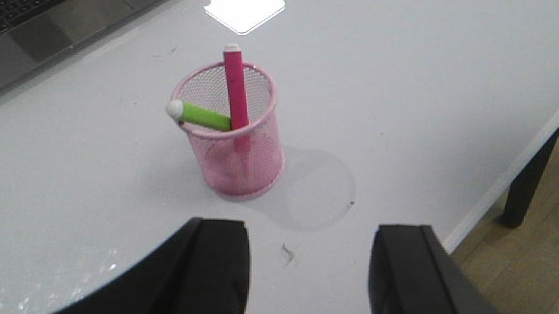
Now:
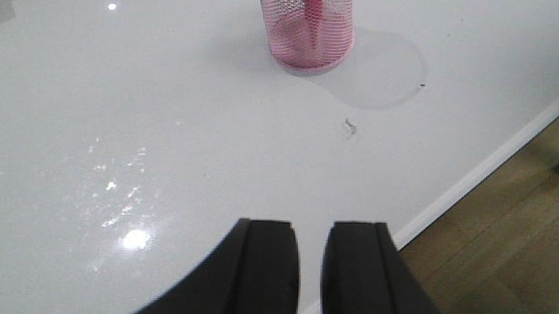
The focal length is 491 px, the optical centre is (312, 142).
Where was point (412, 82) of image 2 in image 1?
[343, 200]
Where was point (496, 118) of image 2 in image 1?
hidden
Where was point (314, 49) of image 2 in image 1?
[247, 178]
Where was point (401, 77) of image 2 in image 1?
[332, 195]
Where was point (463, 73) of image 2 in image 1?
[388, 186]
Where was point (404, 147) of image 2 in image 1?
[341, 270]
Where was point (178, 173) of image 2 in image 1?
out of view
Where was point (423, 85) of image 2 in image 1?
[352, 202]
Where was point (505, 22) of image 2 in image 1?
[420, 131]
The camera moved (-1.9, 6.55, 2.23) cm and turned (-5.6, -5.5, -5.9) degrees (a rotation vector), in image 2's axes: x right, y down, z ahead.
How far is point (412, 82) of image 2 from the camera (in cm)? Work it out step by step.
Same point in image 1: (343, 200)
Lens distortion: small
Corrected for the turn = (343, 200) rotated by (5.6, 5.5, 5.9) degrees = (387, 157)
Parallax in y = 157 - 82 = 75 px
Pixels from centre = 157 - 142 = 15 px
Depth = (focal length * move down - pixels from centre * move ahead) / parallax = (491 * 6.55 - 15 * 2.23) / 75 = (3216.05 - 33.45) / 75 = 3182.6 / 75 = 42.4 cm
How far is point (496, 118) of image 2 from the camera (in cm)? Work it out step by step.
Same point in image 1: hidden, so can't triangulate
Estimated depth ~ 40.2 cm
